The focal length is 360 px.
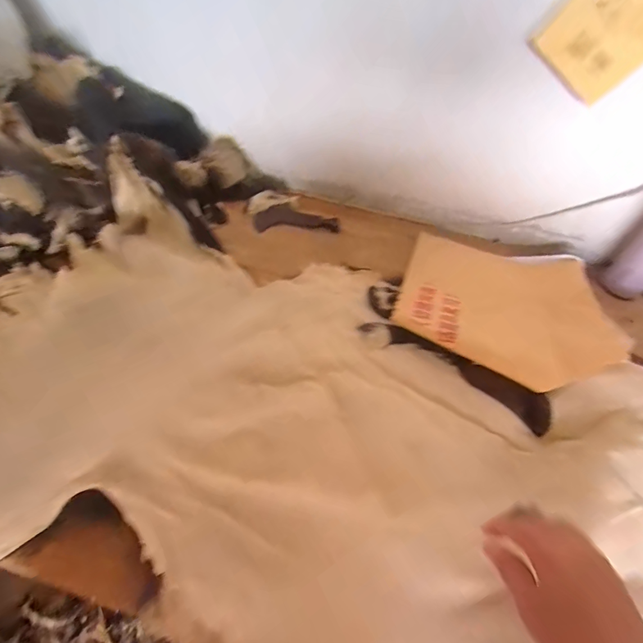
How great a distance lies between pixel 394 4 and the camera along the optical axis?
540mm

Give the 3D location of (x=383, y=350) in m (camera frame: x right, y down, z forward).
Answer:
(0.085, 0.040, 0.497)

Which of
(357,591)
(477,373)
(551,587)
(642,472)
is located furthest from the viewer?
(477,373)

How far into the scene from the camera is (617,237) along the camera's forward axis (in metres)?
0.66

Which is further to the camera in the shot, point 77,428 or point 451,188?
point 451,188

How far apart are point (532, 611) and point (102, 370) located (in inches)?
18.27

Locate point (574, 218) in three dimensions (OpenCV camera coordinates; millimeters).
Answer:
(467, -191, 668)

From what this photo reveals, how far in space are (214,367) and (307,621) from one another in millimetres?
271

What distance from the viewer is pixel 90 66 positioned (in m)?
0.68

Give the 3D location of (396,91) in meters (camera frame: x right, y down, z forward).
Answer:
(0.132, -0.403, 0.634)

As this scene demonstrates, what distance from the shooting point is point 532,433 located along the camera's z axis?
432 mm

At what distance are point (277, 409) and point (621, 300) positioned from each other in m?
0.65

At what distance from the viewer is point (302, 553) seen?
1.084 feet

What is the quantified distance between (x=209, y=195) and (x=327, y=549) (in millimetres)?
638

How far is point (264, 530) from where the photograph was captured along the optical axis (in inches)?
13.32

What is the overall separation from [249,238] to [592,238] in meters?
0.64

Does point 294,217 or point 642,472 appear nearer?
point 642,472

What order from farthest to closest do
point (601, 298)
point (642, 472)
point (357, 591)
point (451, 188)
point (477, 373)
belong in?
point (451, 188)
point (601, 298)
point (477, 373)
point (642, 472)
point (357, 591)

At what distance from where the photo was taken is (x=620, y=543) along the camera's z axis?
0.34 meters

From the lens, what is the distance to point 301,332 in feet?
1.64

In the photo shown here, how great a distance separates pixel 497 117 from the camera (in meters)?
0.66

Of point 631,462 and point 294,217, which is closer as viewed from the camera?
point 631,462

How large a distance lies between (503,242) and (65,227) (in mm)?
791
